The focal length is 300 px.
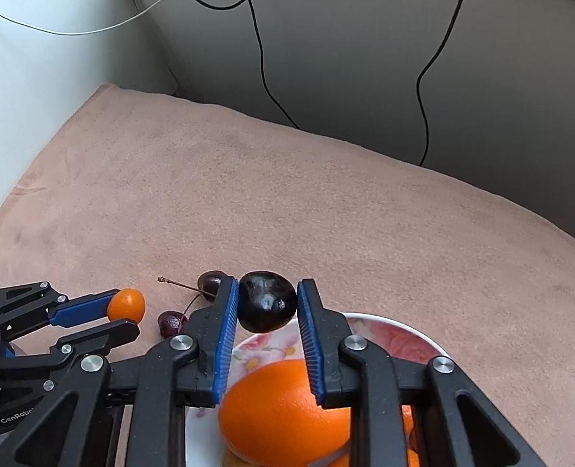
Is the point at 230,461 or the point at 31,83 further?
the point at 31,83

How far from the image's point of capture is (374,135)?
0.398m

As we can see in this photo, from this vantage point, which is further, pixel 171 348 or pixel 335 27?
pixel 335 27

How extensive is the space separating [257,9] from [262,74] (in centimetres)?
11.1

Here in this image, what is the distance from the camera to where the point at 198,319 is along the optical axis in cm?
9.4

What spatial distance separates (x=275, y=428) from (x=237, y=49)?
1.505 ft

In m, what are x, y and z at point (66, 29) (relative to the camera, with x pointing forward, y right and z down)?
(0.284, -0.351, -0.323)

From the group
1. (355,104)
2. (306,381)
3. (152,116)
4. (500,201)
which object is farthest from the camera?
(355,104)

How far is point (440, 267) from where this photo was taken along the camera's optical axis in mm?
202

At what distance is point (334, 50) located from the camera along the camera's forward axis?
308mm

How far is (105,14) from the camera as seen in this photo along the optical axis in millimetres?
330

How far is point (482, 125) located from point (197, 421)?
0.407 metres

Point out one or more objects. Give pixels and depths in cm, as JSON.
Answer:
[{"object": "dark cherry", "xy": [266, 301], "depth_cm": 12.1}]

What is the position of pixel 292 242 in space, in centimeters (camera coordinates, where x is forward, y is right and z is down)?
(23.2, 0.4, 0.7)

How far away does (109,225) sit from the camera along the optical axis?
269 mm

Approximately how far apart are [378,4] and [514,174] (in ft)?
0.906

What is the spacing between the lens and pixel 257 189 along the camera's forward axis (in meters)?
0.257

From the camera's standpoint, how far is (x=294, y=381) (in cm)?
13.4
